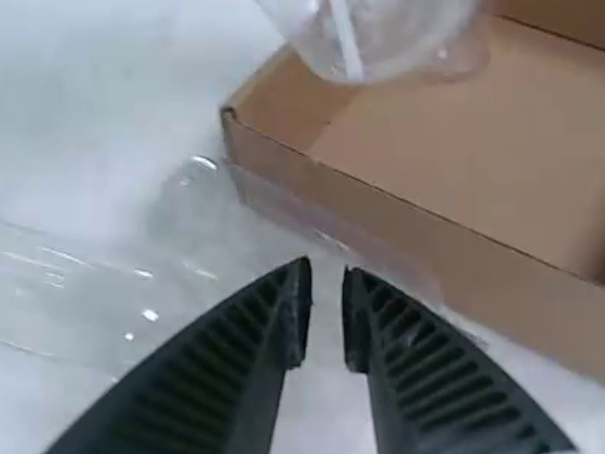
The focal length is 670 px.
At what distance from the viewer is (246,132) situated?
0.221m

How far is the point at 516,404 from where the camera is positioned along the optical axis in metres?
0.092

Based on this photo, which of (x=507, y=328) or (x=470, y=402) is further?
(x=507, y=328)

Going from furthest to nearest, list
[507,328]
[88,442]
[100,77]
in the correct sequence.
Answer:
[100,77] → [507,328] → [88,442]

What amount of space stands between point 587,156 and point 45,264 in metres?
0.213

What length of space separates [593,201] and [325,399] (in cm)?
12.7

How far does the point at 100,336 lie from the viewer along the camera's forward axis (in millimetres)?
236

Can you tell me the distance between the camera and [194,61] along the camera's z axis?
1.047 feet

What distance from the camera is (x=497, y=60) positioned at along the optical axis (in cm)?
29.9

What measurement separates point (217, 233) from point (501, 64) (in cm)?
15.1

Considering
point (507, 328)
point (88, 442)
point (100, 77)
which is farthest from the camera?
point (100, 77)

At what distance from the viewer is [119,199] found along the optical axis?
0.272 m

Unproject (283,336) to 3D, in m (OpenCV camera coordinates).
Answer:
(-0.003, 0.020, 0.126)

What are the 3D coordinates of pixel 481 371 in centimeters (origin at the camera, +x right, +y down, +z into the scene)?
(2.7, 2.2, 10.0)

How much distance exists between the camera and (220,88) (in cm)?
30.7

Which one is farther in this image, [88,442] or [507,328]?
[507,328]

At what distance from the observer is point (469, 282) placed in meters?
0.209

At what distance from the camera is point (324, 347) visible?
0.737ft

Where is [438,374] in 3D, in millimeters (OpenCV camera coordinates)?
(20, 22, 101)

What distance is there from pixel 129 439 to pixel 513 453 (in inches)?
1.89

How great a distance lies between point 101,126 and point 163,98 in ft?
0.097

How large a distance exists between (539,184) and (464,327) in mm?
70
